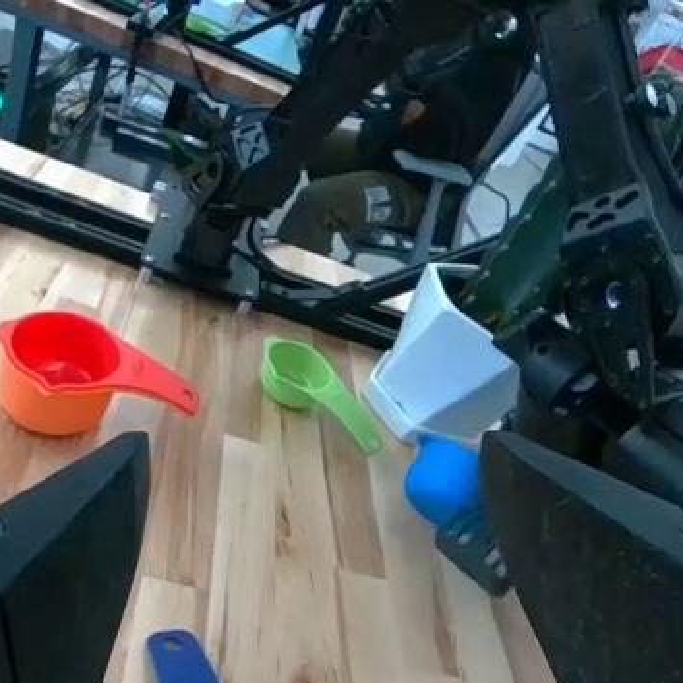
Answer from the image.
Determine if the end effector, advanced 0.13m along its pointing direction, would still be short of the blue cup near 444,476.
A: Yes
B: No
A
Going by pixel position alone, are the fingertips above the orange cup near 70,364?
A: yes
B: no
B
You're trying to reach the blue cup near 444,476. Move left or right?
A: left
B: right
B
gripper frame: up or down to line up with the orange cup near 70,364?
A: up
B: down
B
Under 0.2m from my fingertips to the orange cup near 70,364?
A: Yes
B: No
B
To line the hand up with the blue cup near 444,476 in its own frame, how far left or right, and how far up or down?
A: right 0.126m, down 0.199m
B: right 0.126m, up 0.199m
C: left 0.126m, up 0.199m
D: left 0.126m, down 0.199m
A
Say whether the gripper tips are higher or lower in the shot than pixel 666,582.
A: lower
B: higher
B
